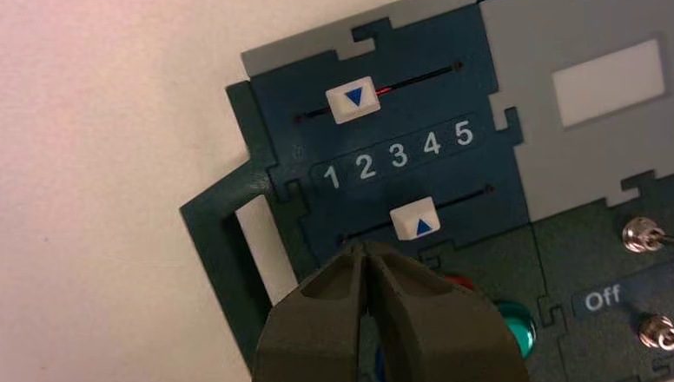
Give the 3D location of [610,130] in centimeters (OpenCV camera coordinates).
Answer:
(12.3, -2.7, 16.7)

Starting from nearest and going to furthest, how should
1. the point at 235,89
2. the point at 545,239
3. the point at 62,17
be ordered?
the point at 235,89
the point at 545,239
the point at 62,17

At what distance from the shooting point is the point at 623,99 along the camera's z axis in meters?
0.17

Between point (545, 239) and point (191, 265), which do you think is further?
point (191, 265)

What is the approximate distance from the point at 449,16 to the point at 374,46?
0.03 metres

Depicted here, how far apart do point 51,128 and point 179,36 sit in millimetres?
101

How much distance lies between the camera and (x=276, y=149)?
15.9 centimetres

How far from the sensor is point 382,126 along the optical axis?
0.524 feet

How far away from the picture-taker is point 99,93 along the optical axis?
0.770ft

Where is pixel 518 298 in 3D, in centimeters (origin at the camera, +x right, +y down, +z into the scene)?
(8.7, 5.1, 17.9)

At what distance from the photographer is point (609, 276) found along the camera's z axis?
0.591ft

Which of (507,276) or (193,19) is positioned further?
(193,19)

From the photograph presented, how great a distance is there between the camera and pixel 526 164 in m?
0.17

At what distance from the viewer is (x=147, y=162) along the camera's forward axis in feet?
0.80

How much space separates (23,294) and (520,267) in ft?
1.03

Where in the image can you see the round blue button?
(379, 366)

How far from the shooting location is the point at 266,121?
157 mm

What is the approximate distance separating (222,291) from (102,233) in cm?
13.4
